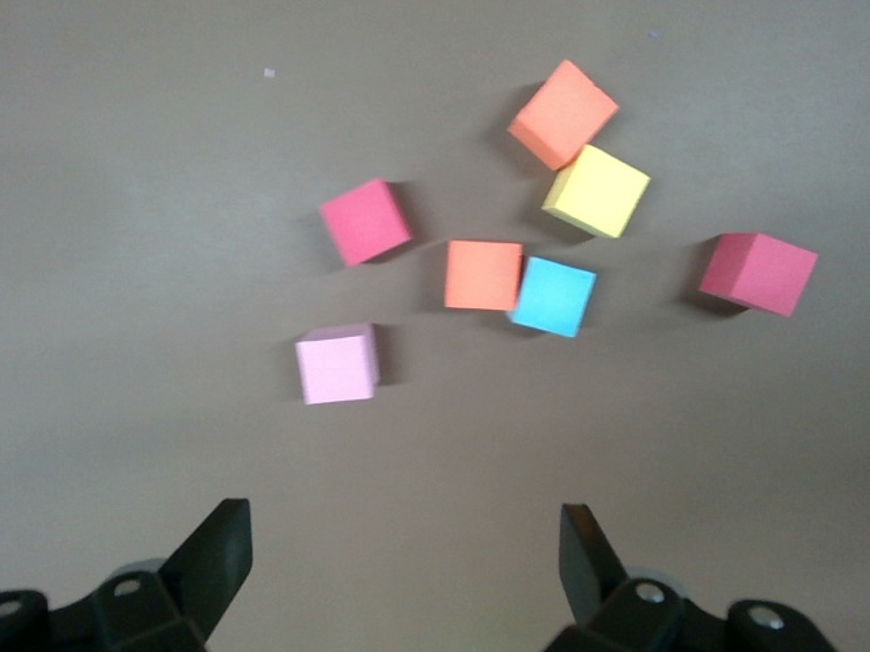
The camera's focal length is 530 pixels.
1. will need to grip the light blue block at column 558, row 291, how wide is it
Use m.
about 0.062m
